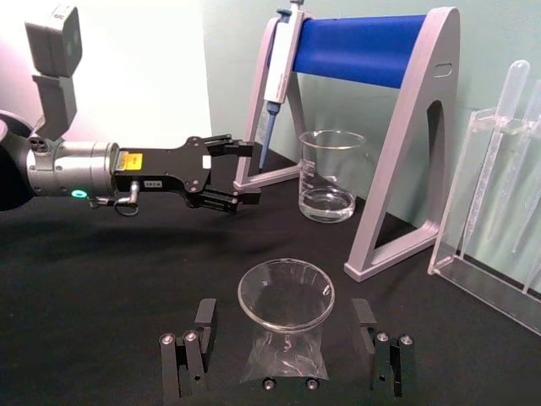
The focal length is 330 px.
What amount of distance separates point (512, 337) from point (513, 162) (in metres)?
0.175

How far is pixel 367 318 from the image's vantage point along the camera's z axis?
14.8 cm

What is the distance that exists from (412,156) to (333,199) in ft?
0.399

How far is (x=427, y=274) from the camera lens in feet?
1.253

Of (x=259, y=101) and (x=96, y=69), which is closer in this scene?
(x=259, y=101)

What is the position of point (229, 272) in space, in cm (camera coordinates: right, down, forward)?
(-4.6, 8.1, 38.8)

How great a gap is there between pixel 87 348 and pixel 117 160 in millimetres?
179

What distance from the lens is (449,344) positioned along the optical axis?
0.298m

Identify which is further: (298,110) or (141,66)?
(141,66)

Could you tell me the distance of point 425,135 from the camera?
1.390ft

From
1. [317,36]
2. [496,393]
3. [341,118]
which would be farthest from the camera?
[341,118]

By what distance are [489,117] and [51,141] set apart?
40.6 cm

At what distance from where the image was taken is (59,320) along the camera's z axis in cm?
32.4

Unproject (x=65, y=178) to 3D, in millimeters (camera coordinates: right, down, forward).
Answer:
(-193, -24, 314)

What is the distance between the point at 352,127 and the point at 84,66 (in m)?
0.718

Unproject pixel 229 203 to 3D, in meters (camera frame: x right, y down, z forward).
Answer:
(-0.039, 0.000, 0.331)

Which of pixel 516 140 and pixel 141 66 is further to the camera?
pixel 141 66

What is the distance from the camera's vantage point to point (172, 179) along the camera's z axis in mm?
339

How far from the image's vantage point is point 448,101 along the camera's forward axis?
1.092 ft

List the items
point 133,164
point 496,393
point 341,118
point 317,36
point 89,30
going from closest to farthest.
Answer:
point 496,393 → point 133,164 → point 317,36 → point 341,118 → point 89,30

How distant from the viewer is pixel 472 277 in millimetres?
370

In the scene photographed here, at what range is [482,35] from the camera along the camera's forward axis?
34.6 cm

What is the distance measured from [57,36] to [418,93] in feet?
0.964
